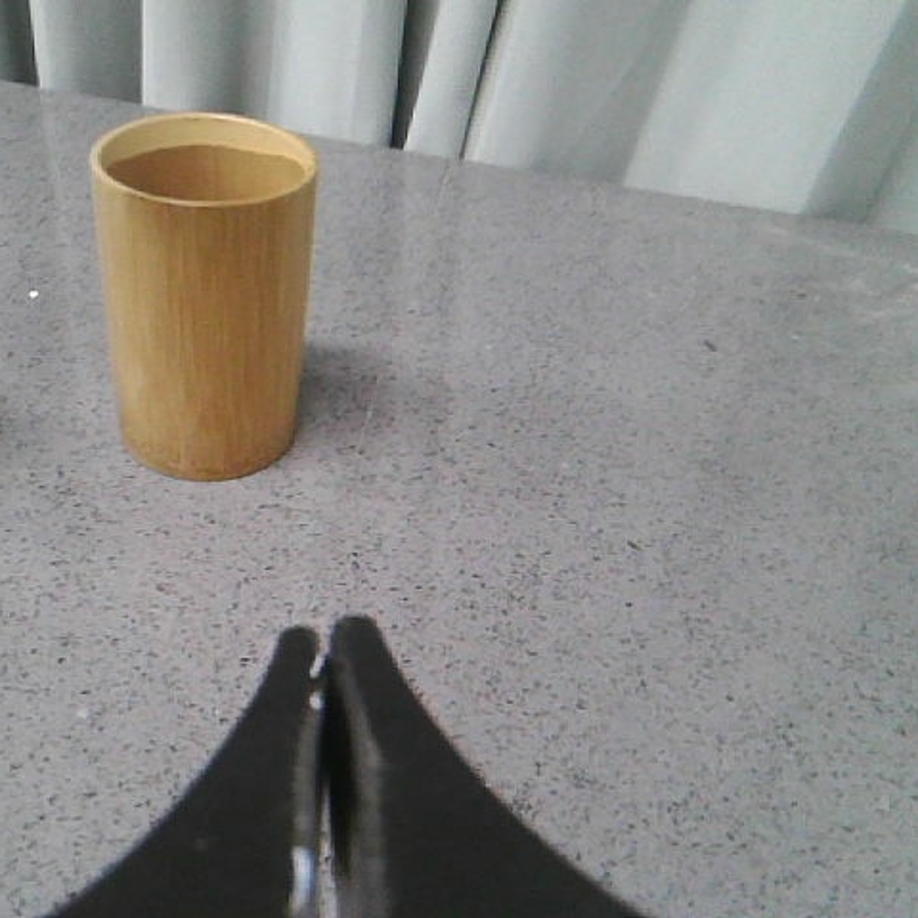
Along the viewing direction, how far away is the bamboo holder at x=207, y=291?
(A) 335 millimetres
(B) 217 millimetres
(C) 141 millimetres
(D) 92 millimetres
A
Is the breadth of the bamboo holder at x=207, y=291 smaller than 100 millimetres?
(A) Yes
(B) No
A
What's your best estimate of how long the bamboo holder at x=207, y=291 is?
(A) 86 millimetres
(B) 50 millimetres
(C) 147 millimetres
C
